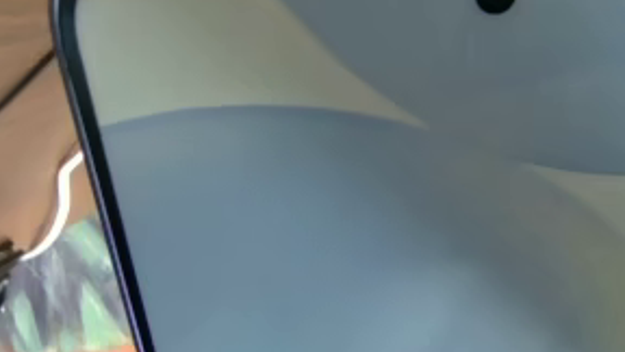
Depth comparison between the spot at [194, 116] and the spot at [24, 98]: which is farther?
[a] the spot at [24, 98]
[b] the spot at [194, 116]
[a] the spot at [24, 98]

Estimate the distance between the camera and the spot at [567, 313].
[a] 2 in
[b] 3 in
[b] 3 in

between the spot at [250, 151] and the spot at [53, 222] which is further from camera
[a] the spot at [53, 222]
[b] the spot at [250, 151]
[a] the spot at [53, 222]

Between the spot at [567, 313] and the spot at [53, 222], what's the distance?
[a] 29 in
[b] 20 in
[a] 29 in

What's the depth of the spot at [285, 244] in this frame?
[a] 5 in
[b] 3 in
[b] 3 in

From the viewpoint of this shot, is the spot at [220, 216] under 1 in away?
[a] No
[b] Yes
[a] No

